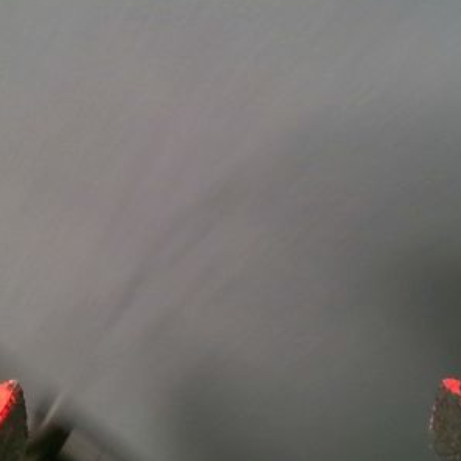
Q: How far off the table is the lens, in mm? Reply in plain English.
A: It's 138 mm up.
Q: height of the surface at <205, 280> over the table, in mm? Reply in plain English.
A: It's 0 mm up.
